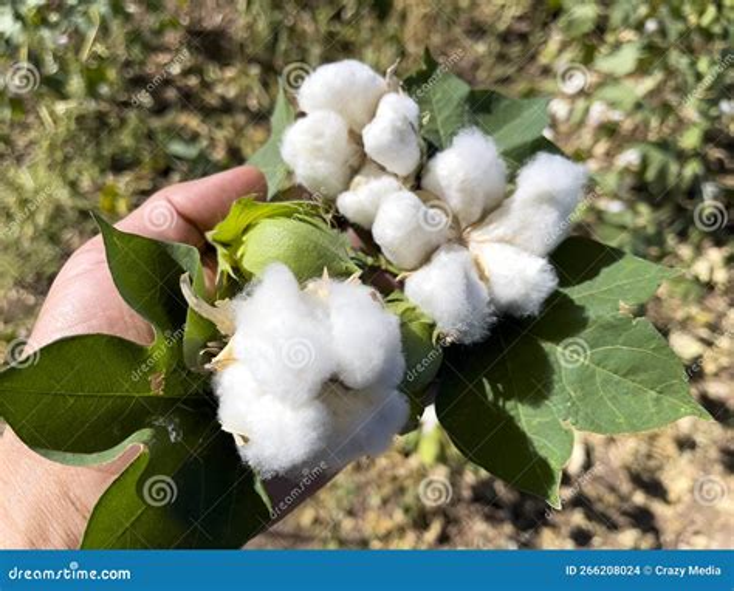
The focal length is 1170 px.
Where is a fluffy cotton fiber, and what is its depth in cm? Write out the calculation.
Location: (310, 373)
Edges: (296, 472), (324, 279)
Apparent span = sqrt((324 - 296)**2 + (472 - 279)**2) = 195 px
True span ~ 6.8 cm
Depth = focal length * true span / apparent span = 1170 * 6.8 / 195 = 40.8 cm
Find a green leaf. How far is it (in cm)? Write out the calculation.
Location: (564, 372)
Edges: (465, 452), (669, 276)
Apparent span = sqrt((669 - 465)**2 + (452 - 276)**2) = 269 px
True span ~ 10.5 cm
Depth = focal length * true span / apparent span = 1170 * 10.5 / 269 = 45.7 cm
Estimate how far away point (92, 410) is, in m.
0.41
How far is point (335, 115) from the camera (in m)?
0.47
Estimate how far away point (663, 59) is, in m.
0.66
